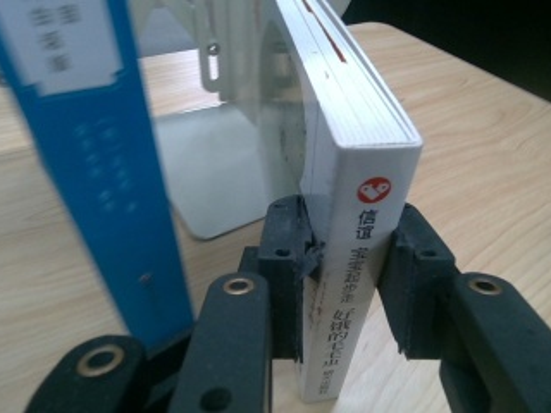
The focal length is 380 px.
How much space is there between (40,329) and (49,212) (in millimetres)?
77

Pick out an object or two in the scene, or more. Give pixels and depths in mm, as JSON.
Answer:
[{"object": "white book", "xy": [360, 224], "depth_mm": 78}]

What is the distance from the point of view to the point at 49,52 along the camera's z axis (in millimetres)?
79

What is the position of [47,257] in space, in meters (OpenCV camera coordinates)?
(-0.118, 0.026, 0.201)

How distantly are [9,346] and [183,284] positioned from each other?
0.280 ft

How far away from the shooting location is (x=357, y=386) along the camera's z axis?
15.7 centimetres

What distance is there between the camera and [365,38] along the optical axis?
1.461 feet

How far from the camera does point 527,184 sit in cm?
25.8

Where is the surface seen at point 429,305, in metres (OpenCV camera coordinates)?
(0.032, 0.020, 0.075)

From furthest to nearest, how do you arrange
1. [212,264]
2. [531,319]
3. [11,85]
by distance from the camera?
[212,264], [11,85], [531,319]

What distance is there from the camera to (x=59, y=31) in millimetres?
78

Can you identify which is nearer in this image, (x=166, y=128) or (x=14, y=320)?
(x=14, y=320)

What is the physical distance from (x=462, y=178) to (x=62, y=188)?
0.815 feet

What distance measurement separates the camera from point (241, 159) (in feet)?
0.863

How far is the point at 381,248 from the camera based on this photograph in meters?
0.083

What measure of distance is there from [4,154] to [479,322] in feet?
0.981

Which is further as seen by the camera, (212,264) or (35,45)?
(212,264)

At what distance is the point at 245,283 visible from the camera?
0.071 metres
